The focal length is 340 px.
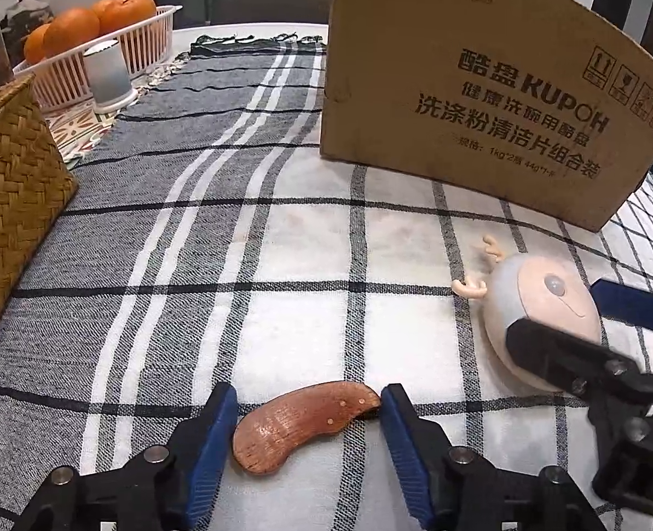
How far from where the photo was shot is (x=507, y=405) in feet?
0.405

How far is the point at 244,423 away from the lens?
0.342 ft

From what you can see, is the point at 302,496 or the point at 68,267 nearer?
the point at 302,496

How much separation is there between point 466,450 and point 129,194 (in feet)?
0.710

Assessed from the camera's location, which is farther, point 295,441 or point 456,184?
point 456,184

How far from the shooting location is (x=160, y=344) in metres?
0.127

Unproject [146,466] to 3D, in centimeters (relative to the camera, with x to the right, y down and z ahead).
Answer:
(-4.5, 4.9, 6.4)

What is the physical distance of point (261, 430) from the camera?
0.102m

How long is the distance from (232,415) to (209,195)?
127mm

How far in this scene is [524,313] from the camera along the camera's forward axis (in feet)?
0.399

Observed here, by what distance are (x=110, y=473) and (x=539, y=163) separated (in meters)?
0.257

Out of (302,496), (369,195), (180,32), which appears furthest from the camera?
(180,32)

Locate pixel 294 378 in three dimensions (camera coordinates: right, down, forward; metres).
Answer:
(-0.012, 0.043, 0.124)

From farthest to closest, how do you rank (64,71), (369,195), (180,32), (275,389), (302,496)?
(180,32) → (64,71) → (369,195) → (275,389) → (302,496)

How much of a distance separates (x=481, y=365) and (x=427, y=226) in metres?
0.083

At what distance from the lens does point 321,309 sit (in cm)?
14.5

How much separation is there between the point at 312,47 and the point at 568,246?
39.6 centimetres

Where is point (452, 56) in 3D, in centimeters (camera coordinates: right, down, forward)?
(6.5, -11.0, 14.1)

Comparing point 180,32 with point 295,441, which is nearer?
point 295,441

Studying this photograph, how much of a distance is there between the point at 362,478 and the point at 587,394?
8.3cm

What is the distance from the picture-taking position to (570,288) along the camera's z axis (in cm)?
12.5

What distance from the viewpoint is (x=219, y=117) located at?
9.63 inches

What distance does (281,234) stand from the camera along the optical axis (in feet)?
0.556
